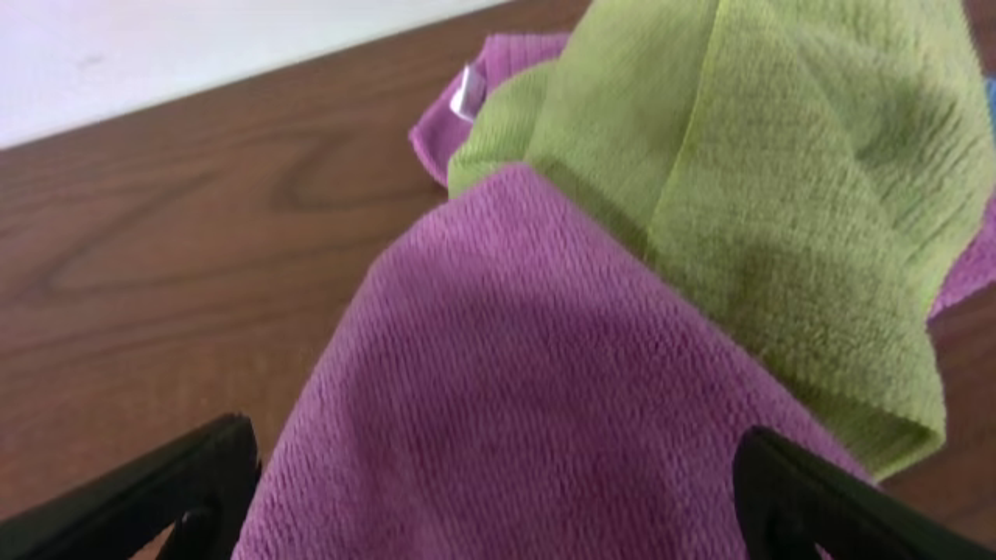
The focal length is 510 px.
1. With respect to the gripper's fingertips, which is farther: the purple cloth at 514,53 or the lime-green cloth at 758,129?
the purple cloth
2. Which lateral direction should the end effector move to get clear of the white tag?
right
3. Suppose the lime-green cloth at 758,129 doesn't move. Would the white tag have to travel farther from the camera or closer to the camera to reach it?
closer
